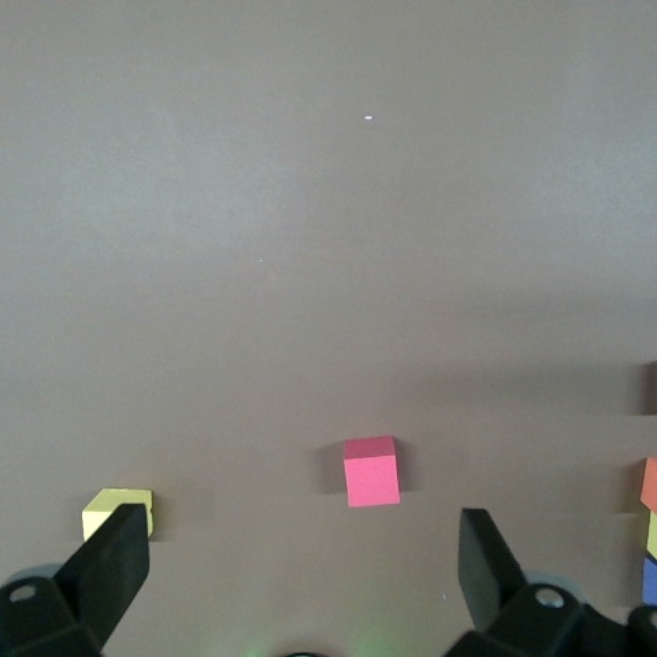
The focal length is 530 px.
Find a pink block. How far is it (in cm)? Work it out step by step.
Position in the image: (368, 457)
Opposite edges: (367, 439), (374, 504)
Size in the image = sqrt((374 - 367)^2 + (504 - 439)^2) = 65 px
Actual size: about 7.6 cm
Depth = focal length * actual size / size in the image = 530 * 7.6 / 65 = 62.0 cm
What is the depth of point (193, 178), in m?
0.612
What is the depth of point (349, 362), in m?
0.647
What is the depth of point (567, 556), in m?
0.687
